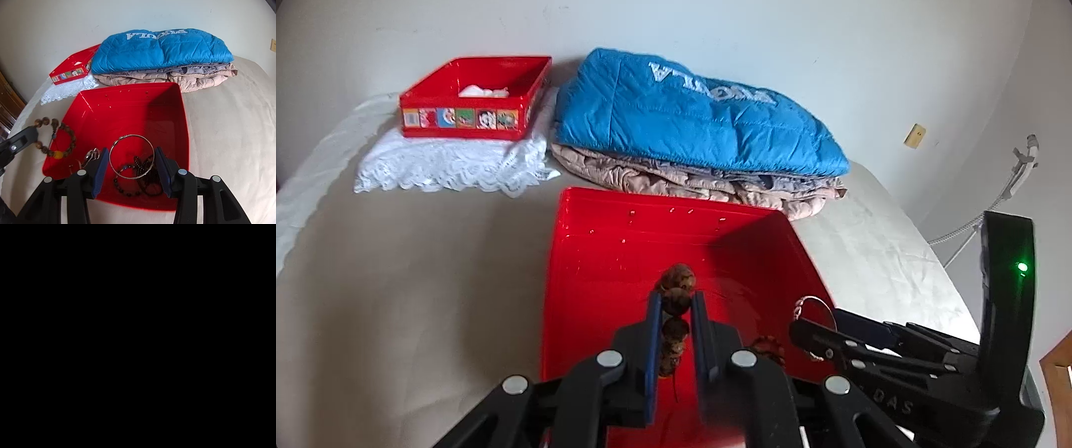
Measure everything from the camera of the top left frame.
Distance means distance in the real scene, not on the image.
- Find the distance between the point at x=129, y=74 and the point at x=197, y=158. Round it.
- roughly 29 centimeters
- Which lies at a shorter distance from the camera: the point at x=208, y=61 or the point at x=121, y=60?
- the point at x=208, y=61
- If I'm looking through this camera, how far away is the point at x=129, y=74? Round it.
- roughly 35 centimeters
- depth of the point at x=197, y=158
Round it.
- roughly 19 centimeters
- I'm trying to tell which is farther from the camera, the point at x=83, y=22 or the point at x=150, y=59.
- the point at x=83, y=22
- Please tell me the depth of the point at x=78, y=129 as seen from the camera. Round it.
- roughly 28 centimeters
